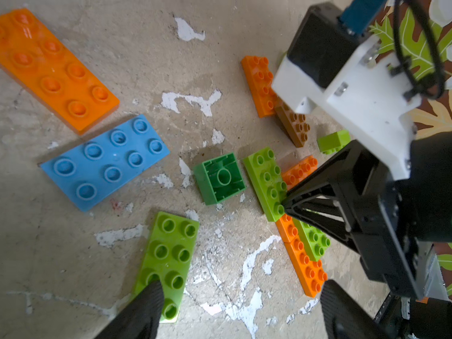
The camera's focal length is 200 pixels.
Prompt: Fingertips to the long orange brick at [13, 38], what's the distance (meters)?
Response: roughly 0.175 m

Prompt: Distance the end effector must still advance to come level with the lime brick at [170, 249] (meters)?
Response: roughly 0.042 m

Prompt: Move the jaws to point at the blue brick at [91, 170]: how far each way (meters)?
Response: left 0.091 m, up 0.038 m

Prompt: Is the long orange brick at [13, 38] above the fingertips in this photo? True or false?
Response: true

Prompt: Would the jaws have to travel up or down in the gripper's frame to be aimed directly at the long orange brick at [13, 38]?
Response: up

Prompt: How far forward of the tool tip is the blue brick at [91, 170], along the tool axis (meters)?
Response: roughly 0.047 m

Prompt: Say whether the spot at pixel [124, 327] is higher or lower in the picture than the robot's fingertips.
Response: lower

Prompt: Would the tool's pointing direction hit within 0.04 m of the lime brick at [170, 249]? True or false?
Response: false

